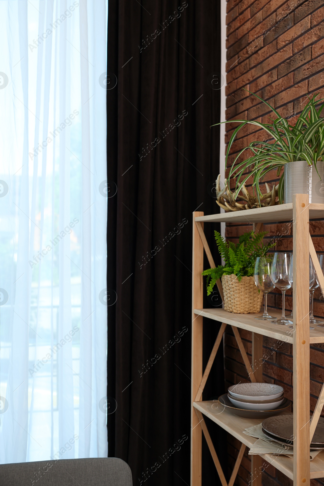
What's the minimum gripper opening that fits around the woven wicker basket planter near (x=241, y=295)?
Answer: 0.16 meters
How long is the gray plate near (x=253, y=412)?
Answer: 0.24 meters
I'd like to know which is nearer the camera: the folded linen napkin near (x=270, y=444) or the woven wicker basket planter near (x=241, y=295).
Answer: the folded linen napkin
